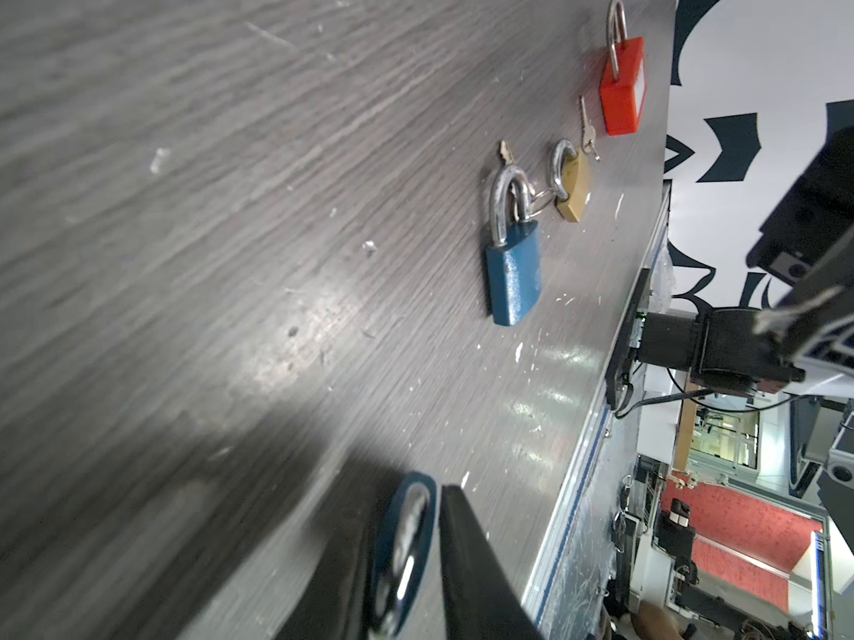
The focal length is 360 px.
### Is the blue padlock at (512, 256) still farther away than 5 centimetres along the line the tool tip is pointing? Answer yes or no.
yes

### Say the depth of the small key at (586, 125). Tell me briefly.
Close to 24 centimetres.

### Is 10 centimetres more than the distance from the fingertips to the red padlock at (622, 87)? Answer yes or no.
no

### Quick one: fingertip distance to the brass padlock at (572, 172)? Tell me briefly.
I'd put it at 20 centimetres.

### Which way should the end effector shift to line up with the blue padlock at (512, 256), left or right? Tell me briefly.
Right for the blue padlock at (512, 256).

### can u tell if the small key at (586, 125) is left or right of gripper
Tell me briefly.
The small key at (586, 125)? right.

### How far up or down in the gripper frame must the TCP shift to be aligned with the blue padlock at (512, 256)? Tell me briefly.
Approximately 4 centimetres up.

